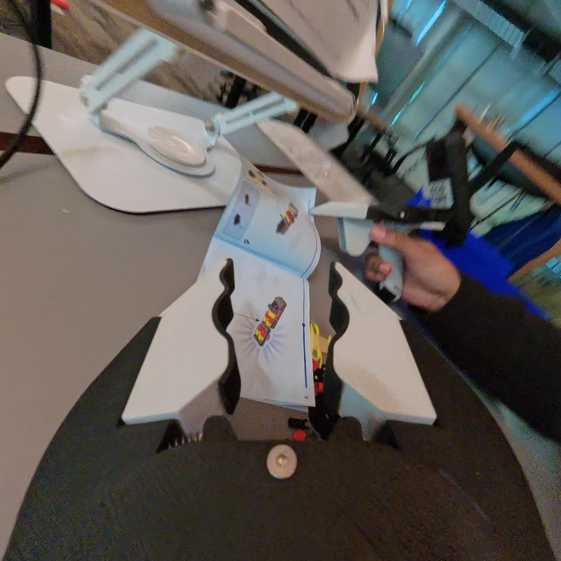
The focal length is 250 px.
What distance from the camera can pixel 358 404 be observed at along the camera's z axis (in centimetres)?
6.6

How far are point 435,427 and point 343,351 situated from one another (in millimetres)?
29

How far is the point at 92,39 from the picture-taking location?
6.382 ft

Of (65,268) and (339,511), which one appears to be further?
(65,268)

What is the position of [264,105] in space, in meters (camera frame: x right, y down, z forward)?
(-0.016, -0.194, 0.292)

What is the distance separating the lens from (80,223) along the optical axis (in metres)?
0.179

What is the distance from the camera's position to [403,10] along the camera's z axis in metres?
4.553

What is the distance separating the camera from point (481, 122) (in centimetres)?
133.6

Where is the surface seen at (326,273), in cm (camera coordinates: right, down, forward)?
(5.8, -0.7, 31.2)

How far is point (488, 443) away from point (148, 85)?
0.487 m

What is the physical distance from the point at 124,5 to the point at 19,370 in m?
0.165

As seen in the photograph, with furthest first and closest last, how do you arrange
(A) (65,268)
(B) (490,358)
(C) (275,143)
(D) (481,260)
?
(C) (275,143) > (D) (481,260) > (B) (490,358) > (A) (65,268)

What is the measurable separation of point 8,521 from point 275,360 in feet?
0.459

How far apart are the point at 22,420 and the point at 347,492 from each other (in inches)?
5.42

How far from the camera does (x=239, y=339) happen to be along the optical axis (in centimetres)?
18.9

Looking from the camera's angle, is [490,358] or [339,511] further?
[490,358]

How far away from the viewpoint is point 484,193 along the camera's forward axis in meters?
3.820

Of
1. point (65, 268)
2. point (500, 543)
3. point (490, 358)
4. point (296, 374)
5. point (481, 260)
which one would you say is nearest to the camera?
point (500, 543)

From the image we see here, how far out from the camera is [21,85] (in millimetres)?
225

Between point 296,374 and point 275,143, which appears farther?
point 275,143

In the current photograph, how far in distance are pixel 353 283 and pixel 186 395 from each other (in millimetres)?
79

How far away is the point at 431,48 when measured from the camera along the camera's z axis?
4772 mm

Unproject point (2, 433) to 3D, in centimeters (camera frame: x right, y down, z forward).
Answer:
(-11.1, 6.2, 10.3)
